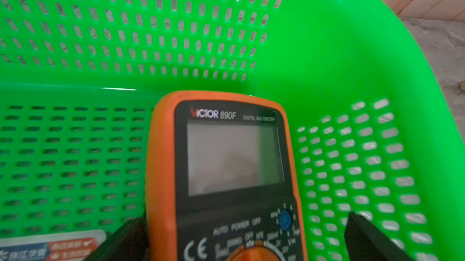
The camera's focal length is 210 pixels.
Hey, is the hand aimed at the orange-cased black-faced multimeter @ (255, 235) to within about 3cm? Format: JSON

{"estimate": true}

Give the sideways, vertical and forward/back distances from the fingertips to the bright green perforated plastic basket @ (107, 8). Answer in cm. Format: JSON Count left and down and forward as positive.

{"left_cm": 6.9, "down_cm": -8.0, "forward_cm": 5.4}

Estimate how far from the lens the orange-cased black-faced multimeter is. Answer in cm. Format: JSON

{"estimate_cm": 10.3}

